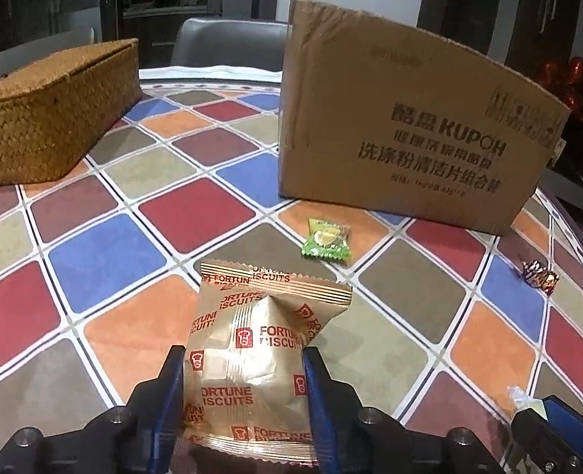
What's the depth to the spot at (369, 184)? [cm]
Maybe 24.1 cm.
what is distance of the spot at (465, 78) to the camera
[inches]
Approximately 6.9 in.
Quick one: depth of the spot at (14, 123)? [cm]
The camera is 18.9 cm from the spot at (14, 123).
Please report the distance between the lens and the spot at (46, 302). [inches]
Approximately 5.8 in.
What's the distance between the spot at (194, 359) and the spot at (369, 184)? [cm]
Roughly 18.8 cm.
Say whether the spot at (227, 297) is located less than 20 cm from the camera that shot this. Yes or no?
Yes
